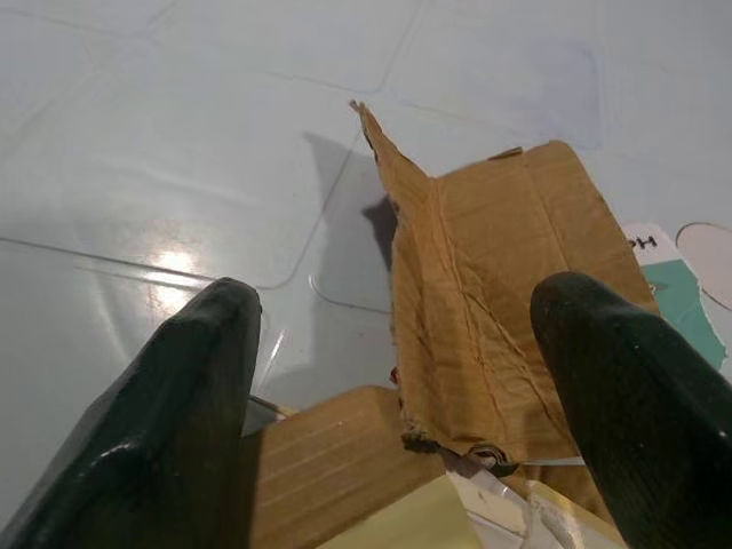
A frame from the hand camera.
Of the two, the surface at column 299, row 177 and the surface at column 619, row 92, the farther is the surface at column 619, row 92.
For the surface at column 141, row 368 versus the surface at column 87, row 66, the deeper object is the surface at column 87, row 66.
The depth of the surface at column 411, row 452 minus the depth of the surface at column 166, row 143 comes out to -6.6 centimetres.
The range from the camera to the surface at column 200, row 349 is 6.9 centimetres.
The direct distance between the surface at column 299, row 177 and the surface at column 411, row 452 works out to 10.3 centimetres.
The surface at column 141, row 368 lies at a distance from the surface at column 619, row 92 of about 26.4 centimetres.
